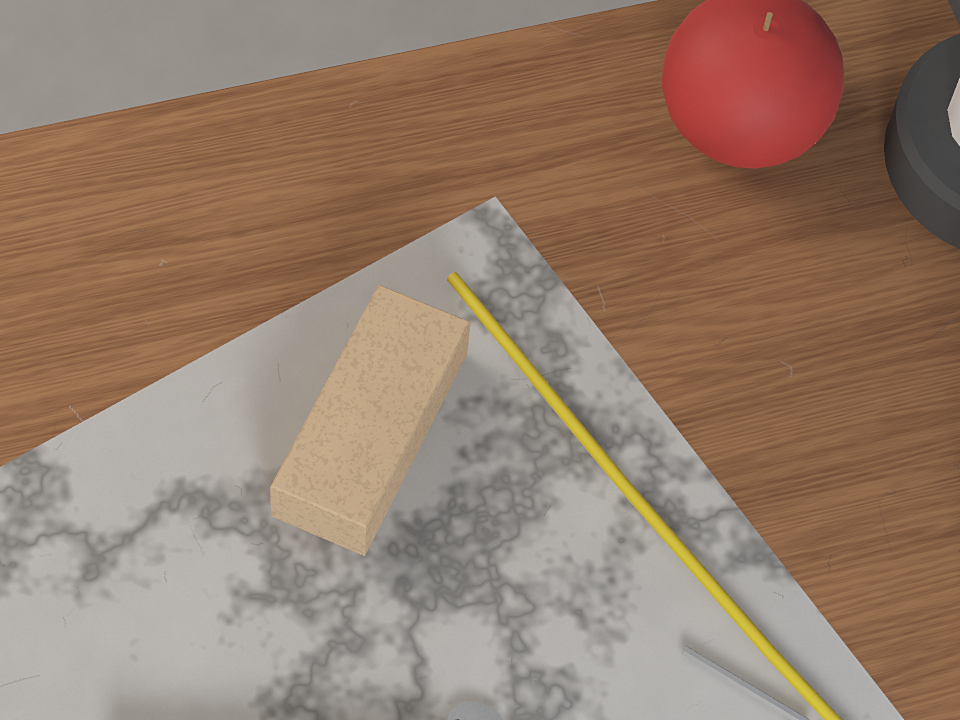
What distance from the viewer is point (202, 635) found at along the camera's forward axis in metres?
1.026

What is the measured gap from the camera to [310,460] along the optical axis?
1.034 meters

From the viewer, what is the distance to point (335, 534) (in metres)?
1.040

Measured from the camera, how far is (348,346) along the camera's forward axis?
1.060 m

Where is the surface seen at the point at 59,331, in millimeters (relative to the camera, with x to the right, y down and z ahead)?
(-181, -12, 1090)

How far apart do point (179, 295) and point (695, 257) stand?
229mm

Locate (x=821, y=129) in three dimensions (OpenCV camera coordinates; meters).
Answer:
(0.151, -0.102, 1.114)

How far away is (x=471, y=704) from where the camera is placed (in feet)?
3.332

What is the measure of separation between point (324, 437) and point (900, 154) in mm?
294

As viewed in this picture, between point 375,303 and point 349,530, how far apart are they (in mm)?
102

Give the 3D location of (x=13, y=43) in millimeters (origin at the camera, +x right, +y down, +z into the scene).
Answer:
(-377, -256, 2041)

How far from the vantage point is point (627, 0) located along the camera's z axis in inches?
82.57

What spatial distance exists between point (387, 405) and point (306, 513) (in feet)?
0.185

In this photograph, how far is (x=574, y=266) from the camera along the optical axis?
1120mm

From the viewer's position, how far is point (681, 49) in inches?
43.66

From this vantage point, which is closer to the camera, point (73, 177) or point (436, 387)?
point (436, 387)

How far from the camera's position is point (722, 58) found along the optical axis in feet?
3.587

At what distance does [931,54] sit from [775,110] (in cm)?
9.6

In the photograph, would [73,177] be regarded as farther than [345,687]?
Yes

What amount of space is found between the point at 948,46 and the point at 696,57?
5.00 inches
